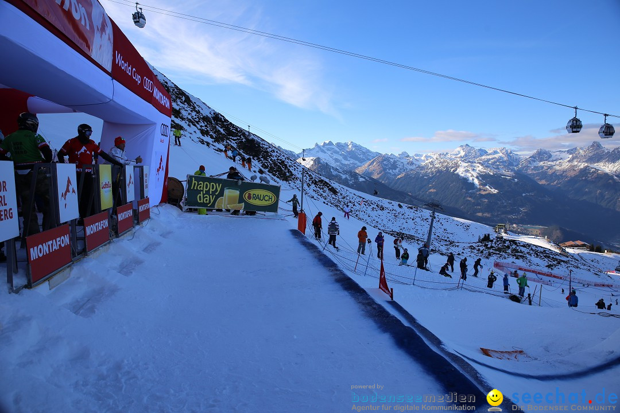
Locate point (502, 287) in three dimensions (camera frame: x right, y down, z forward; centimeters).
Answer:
(1314, 550, 2172)

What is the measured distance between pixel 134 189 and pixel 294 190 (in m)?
31.2

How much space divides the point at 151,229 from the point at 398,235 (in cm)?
4102

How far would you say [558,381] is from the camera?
4.80 m

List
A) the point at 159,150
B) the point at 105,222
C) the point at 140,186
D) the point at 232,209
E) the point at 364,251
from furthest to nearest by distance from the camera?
the point at 364,251
the point at 232,209
the point at 159,150
the point at 140,186
the point at 105,222

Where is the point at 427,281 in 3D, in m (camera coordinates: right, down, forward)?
(5.35, 3.40, 14.43)

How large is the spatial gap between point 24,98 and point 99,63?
14.2 feet

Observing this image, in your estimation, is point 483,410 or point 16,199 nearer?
point 483,410

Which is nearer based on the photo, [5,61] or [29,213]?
[29,213]

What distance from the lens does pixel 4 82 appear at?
5.93 metres

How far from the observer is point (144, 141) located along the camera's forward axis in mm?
10789

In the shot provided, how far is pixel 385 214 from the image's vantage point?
6128 cm

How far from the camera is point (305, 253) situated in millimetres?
8773

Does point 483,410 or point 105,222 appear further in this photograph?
point 105,222

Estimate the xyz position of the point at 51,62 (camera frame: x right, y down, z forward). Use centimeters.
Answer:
(-426, -238, 525)

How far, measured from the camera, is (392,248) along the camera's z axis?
84.5 ft

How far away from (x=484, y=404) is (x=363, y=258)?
13.1 m

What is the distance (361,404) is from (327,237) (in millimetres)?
17788

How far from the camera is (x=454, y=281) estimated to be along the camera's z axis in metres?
16.9

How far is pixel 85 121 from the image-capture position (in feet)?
61.4

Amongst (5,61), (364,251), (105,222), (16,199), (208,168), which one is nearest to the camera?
(16,199)

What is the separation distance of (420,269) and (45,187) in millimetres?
16588

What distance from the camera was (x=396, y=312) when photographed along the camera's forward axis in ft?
17.4
